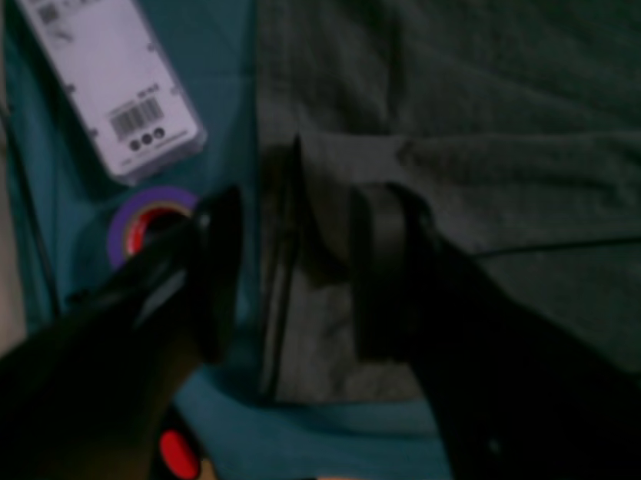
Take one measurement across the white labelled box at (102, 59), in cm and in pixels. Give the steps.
True span: about 4.8 cm
Opposite edges: (60, 82), (153, 33)
Span in the image = sqrt((153 - 60)^2 + (82 - 33)^2) = 105 px
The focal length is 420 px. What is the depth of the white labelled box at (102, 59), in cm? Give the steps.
Depth = focal length * true span / span in the image = 420 * 4.8 / 105 = 19.2 cm
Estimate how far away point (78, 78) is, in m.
0.190
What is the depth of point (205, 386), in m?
0.194
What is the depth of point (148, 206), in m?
0.190
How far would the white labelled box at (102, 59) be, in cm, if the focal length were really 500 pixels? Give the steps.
Depth = focal length * true span / span in the image = 500 * 4.8 / 105 = 22.9 cm
